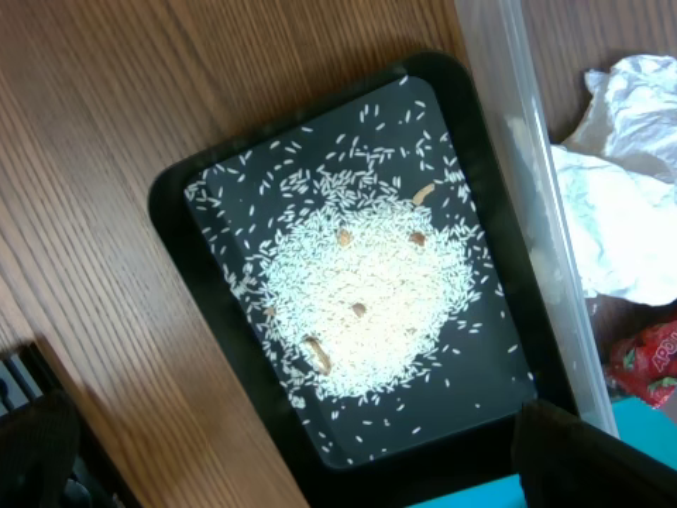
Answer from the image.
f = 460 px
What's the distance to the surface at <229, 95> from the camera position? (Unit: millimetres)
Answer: 273 millimetres.
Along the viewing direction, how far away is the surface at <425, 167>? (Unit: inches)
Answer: The surface at <425, 167> sits about 11 inches away.
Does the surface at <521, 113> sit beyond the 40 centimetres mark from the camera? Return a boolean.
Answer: False
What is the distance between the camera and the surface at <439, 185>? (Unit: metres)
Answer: Around 0.29 metres.
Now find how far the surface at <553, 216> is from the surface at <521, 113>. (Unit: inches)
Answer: Just about 2 inches.
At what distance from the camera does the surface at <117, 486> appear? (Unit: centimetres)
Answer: Maybe 36 centimetres.
